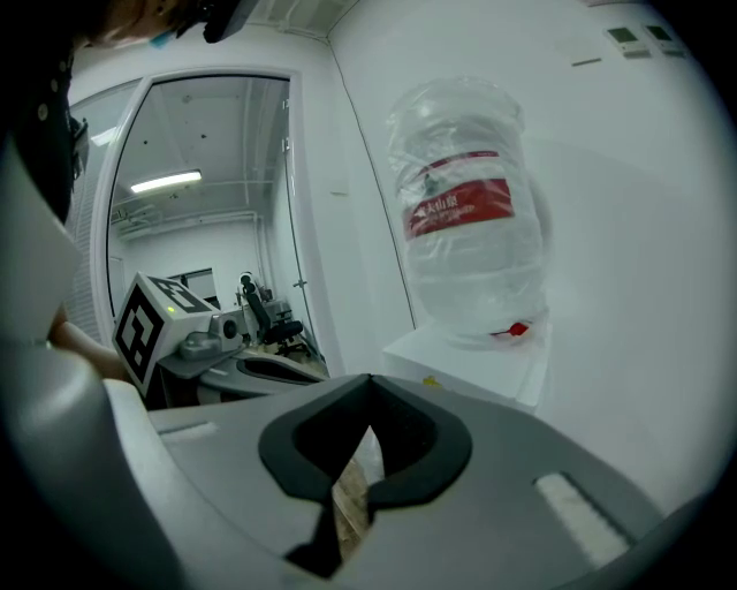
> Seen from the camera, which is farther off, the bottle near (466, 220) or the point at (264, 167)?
The point at (264, 167)
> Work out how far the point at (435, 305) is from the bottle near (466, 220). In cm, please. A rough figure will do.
15 centimeters
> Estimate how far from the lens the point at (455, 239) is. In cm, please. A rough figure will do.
22 centimeters
